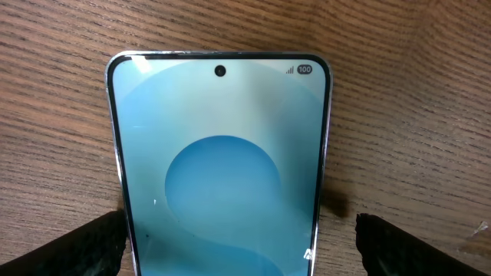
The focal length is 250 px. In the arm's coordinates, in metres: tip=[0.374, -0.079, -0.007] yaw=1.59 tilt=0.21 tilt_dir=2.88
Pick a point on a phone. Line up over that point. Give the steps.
Phone: pixel (222, 169)
Spot straight below the gripper: (243, 226)
Offset right in the picture ≈ -0.008 m
Offset up in the picture ≈ 0.024 m
Picture right, in the arm's axes = (cos(yaw), sin(yaw)) = (cos(1.59), sin(1.59)) = (-0.019, 1.000)
Picture up, in the arm's axes = (-sin(yaw), cos(yaw)) = (-1.000, -0.019)
Move = offset right × picture right + offset up × picture up = -0.008 × (-0.019, 1.000) + 0.024 × (-1.000, -0.019) = (-0.024, -0.008) m
Target = tip + move = (0.374, -0.079) + (-0.024, -0.008) = (0.350, -0.087) m
Distance to move = √((-0.024)² + (-0.008)²) = 0.025 m
Lined up to begin with (within 0.02 m)? 0.025 ≥ 0.02, so no
